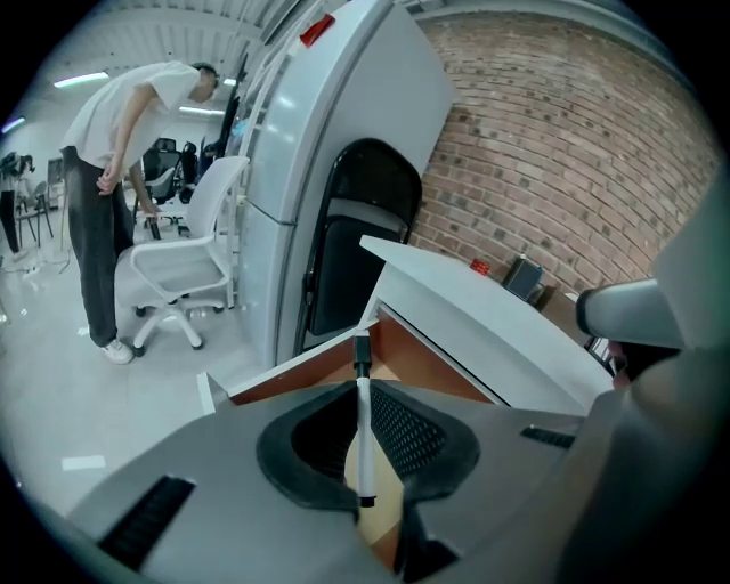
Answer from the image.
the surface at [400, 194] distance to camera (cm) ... 54.0
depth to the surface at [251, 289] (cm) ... 58.5
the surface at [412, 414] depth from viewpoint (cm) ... 6.7
